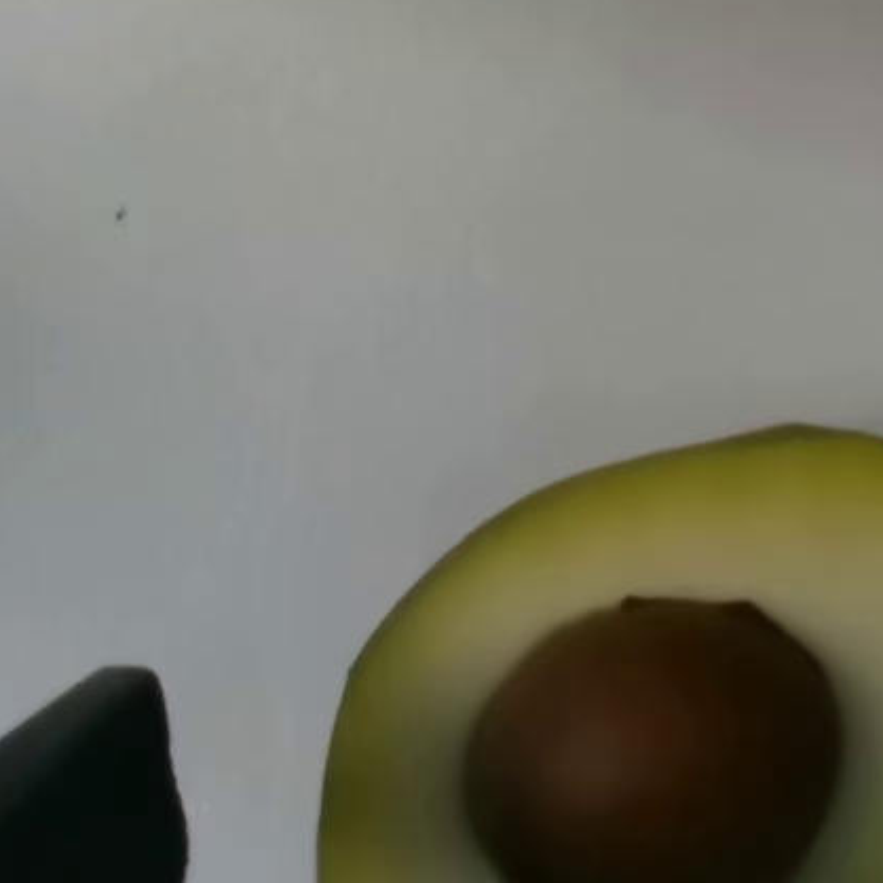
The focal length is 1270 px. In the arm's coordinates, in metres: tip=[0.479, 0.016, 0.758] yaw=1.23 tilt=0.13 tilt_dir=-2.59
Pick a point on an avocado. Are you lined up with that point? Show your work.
Avocado: pixel (791, 590)
Going straight down, the gripper lands at: (666, 704)
Offset right in the image ≈ 0.012 m
Offset up in the image ≈ 0.005 m
Image right, in the arm's axes = (cos(yaw), sin(yaw)) = (cos(1.23), sin(1.23)) = (0.334, 0.942)
Image up, in the arm's axes = (-sin(yaw), cos(yaw)) = (-0.942, 0.334)
Move = offset right * image right + offset up * image up = 0.012 * (0.334, 0.942) + 0.005 * (-0.942, 0.334) = (-0.001, 0.013) m
Goal = tip + move = (0.479, 0.016) + (-0.001, 0.013) = (0.478, 0.029) m
Distance to move = sqrt((-0.001)^2 + 0.013^2) = 0.013 m
Lined up (within 0.02 m)? 0.013 < 0.02, so yes
